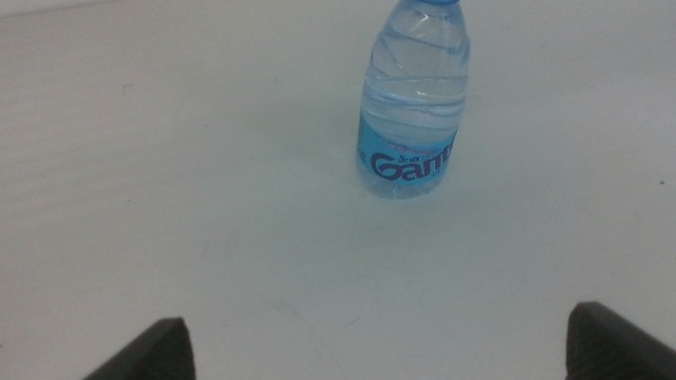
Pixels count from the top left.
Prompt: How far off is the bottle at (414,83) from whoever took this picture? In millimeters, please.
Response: 349 millimetres.

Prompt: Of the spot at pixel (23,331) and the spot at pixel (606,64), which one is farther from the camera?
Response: The spot at pixel (606,64).

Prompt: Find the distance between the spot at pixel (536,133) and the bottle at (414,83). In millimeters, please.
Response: 179 millimetres.

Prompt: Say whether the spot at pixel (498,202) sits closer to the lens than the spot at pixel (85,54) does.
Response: Yes.

